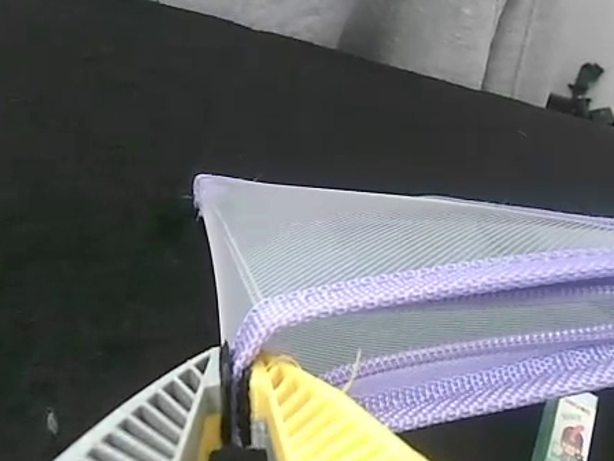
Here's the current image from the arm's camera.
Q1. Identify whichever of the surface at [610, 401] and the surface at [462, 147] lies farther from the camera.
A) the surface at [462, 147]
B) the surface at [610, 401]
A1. A

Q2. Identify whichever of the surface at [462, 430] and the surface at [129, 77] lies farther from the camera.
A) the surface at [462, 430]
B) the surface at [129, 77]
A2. B

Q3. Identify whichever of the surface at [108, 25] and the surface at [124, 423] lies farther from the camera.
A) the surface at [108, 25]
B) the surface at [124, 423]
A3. A

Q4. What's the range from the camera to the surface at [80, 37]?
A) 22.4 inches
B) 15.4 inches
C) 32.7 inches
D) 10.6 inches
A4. B

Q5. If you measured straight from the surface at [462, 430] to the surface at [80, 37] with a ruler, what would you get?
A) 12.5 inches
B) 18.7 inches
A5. A

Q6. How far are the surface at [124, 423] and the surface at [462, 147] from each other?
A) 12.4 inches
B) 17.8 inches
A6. A

